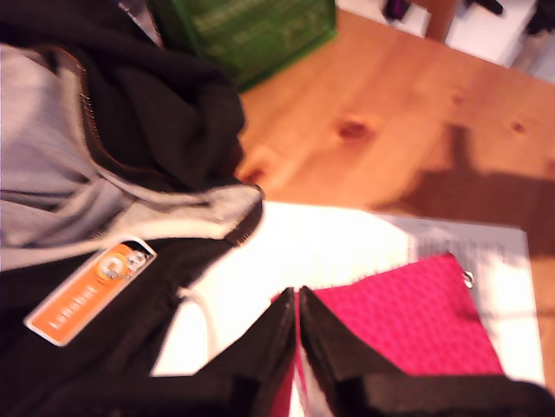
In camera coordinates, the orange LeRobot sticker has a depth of 312 mm.
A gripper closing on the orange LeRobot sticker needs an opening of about 37 mm.
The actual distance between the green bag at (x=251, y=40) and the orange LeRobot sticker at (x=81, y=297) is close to 273 mm.
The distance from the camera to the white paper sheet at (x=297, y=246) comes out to 338 mm.
